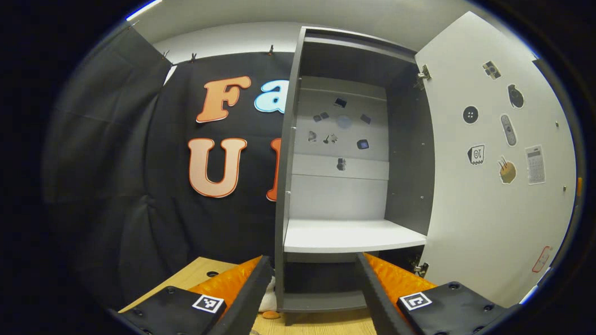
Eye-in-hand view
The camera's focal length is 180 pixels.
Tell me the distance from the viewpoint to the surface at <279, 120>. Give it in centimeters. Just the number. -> 78
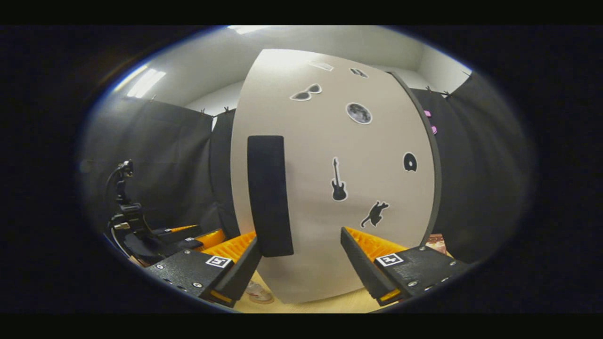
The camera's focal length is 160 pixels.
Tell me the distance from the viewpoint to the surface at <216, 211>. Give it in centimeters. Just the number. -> 66
